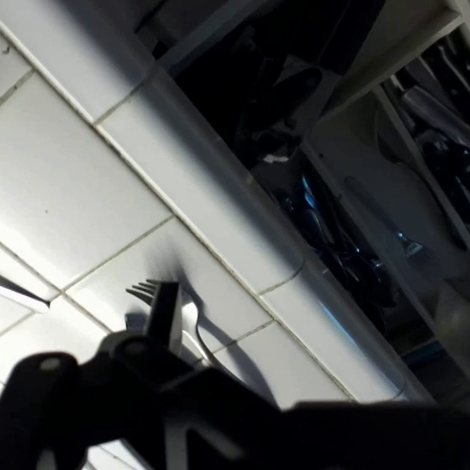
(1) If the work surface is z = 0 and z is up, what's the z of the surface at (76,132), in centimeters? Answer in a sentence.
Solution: It's 0.0 centimetres up.
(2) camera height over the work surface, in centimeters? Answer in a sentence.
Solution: The camera is at 25.5 centimetres.
